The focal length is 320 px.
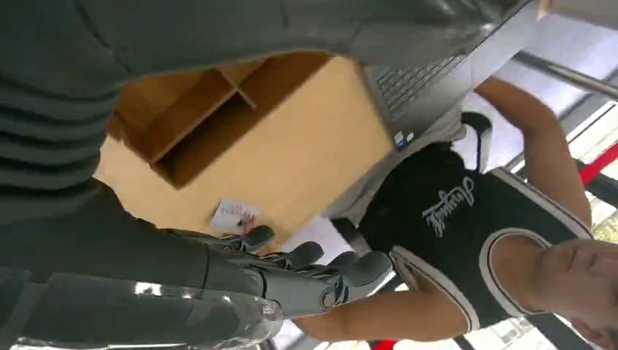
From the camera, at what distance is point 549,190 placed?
72.0 cm

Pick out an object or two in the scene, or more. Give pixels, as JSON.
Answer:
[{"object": "open wooden organiser", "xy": [197, 117]}, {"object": "grey laptop", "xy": [431, 81]}, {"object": "card", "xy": [234, 216]}, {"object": "light wooden tabletop", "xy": [313, 146]}]

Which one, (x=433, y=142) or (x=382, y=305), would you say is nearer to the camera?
(x=382, y=305)

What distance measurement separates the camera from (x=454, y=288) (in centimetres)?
68.6

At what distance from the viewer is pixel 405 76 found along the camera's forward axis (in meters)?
0.510

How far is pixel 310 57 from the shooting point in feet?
0.896

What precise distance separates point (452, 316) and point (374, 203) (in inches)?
13.98

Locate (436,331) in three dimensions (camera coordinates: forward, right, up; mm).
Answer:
(657, 266, -324)

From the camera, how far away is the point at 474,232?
73.2 centimetres

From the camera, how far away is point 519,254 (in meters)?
0.656

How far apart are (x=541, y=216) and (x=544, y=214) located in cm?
1.2

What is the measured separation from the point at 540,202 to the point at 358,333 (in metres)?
0.509

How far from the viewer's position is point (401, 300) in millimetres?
673

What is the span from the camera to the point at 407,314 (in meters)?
0.655

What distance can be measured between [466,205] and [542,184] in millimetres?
173

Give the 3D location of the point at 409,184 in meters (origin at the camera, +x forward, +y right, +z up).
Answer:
(0.865, 0.275, -0.021)

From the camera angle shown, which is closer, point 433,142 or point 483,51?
point 483,51
